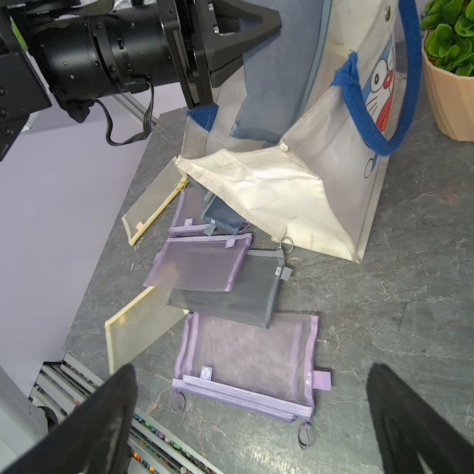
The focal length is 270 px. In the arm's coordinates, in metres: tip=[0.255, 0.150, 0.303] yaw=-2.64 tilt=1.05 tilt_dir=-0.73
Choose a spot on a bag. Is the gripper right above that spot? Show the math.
Bag: pixel (303, 186)
Spot straight below the gripper: (376, 384)
Gap right in the picture ~ -0.012 m
Gap up in the picture ~ 0.165 m
Picture right, in the arm's axes = (cos(yaw), sin(yaw)) = (cos(-2.64), sin(-2.64)) = (-0.877, -0.481)
Picture up, in the arm's axes = (-sin(yaw), cos(yaw)) = (0.481, -0.877)
Move = gap right * picture right + gap up * picture up = -0.012 * (-0.877, -0.481) + 0.165 * (0.481, -0.877) = (0.090, -0.139) m
Target = tip + move = (0.255, 0.150) + (0.090, -0.139) = (0.345, 0.011) m
Distance to move = sqrt(0.090**2 + (-0.139)**2) = 0.166 m
Lined up (within 0.02 m)? 0.166 >= 0.02, so no
